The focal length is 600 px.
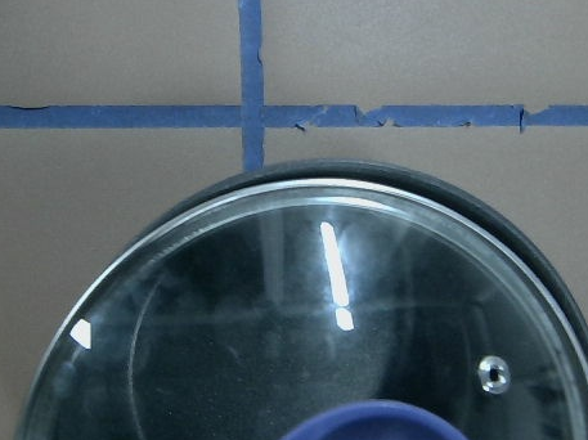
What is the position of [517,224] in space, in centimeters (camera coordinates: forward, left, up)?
(28.2, -10.4, -0.2)

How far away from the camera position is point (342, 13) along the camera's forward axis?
0.27 metres

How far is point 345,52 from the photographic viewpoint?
0.27 metres

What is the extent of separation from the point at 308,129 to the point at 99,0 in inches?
4.24

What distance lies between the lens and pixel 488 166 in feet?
0.92

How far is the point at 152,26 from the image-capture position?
0.856 ft

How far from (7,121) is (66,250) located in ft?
0.20

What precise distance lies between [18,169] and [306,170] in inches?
5.08

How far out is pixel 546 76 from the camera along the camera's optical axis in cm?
28.3

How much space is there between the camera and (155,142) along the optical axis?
26.1cm

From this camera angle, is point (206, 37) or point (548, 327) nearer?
point (548, 327)

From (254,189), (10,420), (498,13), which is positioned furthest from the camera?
(498,13)

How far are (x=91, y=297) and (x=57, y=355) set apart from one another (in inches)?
0.98

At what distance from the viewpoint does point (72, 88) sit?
10.12 inches

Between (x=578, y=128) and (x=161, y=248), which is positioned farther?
(x=578, y=128)

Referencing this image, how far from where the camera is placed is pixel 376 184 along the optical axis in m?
0.22

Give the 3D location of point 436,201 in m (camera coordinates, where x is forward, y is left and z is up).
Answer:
(0.227, -0.054, 0.007)

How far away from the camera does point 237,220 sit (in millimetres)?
220

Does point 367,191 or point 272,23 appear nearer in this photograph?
point 367,191

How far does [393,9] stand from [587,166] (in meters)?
0.12

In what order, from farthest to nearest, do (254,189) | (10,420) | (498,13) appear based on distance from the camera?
(498,13), (10,420), (254,189)

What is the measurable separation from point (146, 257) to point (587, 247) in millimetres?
204

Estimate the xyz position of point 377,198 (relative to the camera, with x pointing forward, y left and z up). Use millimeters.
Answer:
(222, -31, 8)
